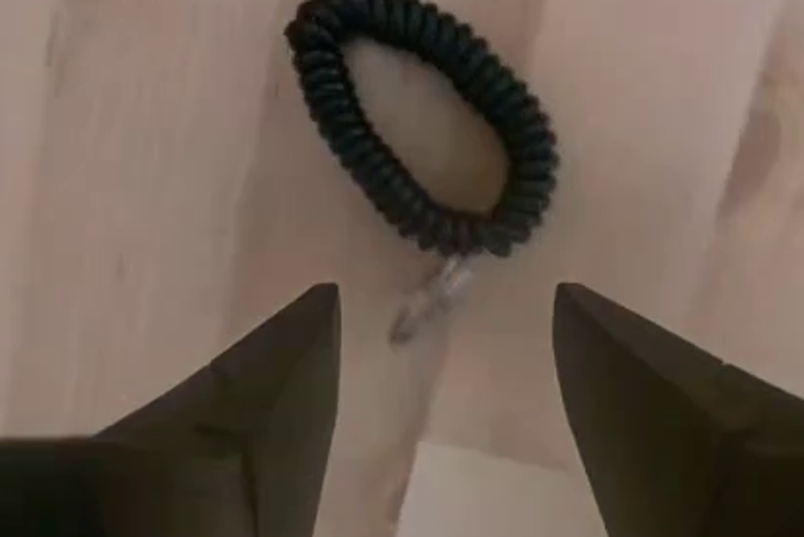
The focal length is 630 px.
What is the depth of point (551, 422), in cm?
13.2
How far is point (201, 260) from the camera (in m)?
0.14
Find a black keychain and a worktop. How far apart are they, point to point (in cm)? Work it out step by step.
Black keychain: at (422, 120), depth ~ 12.6 cm
Worktop: at (8, 104), depth ~ 13.4 cm
Gap in the image plane ~ 8.8 cm
Depth gap = 13.4 - 12.6 = 0.8 cm
Distance = sqrt(gap in the image plane**2 + depth gap**2) = sqrt(8.8**2 + 0.8**2) = 8.8 cm
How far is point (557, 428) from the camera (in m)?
0.13
